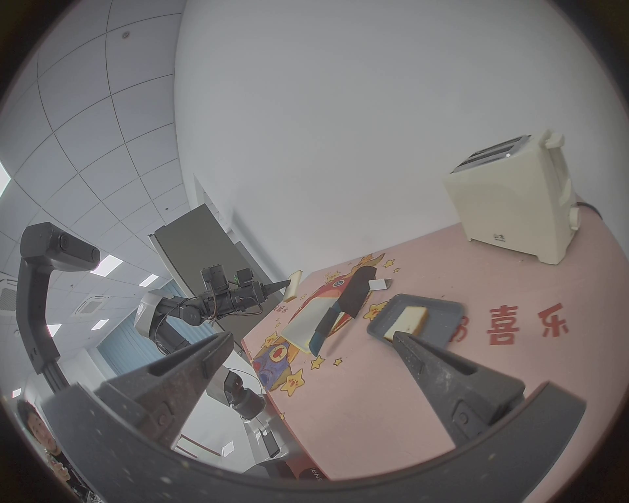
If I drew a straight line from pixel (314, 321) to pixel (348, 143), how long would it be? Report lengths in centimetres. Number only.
56.1
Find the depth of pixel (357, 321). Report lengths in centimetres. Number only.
37.0
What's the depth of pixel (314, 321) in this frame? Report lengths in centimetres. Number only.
50.0
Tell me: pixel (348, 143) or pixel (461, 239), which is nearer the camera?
pixel (461, 239)
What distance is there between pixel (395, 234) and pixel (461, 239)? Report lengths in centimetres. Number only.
23.4
